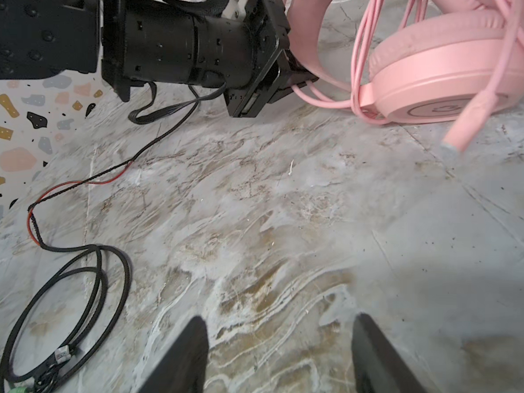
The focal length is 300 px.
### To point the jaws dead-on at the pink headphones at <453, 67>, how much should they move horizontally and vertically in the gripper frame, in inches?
4.0 inches to the right, 2.2 inches up

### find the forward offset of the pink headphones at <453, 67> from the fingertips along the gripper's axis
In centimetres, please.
roughly 11.2 centimetres

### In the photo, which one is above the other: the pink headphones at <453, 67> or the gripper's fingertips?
the pink headphones at <453, 67>

